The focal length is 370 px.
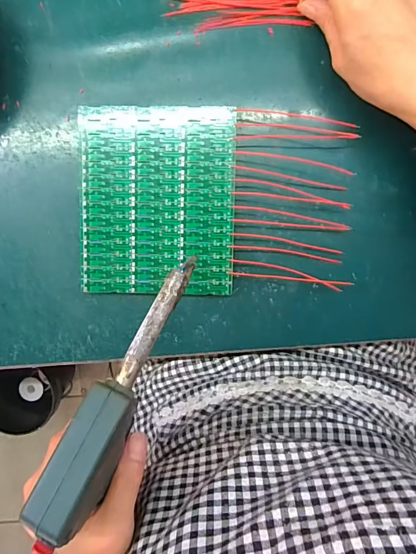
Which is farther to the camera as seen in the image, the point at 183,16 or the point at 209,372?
the point at 209,372

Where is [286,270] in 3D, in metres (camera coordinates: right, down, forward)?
(0.067, -0.006, 0.316)

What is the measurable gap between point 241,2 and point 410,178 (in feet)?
0.638

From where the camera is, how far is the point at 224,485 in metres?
0.264

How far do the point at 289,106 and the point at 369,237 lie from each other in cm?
12.8

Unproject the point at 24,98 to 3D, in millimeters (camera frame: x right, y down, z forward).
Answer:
(-154, -150, 300)

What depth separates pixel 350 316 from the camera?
12.69 inches

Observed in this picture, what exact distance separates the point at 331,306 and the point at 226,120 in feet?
0.583

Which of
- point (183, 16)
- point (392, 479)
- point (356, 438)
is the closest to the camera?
point (392, 479)

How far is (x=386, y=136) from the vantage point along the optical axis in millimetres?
291

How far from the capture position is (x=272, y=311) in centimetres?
32.3

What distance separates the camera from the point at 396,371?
385 mm

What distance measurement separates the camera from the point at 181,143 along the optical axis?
0.291 m

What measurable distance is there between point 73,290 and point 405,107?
0.949 ft

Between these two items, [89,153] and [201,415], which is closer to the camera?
[89,153]

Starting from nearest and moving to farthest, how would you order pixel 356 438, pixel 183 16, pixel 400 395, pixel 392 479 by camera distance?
pixel 392 479, pixel 183 16, pixel 356 438, pixel 400 395

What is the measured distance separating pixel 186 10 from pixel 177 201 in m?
0.151

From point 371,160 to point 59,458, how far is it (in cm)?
30.3

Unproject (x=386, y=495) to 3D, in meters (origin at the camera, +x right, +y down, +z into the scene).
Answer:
(0.103, 0.127, 0.224)

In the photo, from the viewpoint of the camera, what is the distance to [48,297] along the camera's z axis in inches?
12.71

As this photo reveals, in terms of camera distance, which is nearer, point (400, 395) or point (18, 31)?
point (18, 31)

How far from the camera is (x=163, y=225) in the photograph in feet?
0.988

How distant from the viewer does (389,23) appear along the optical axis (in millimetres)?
230
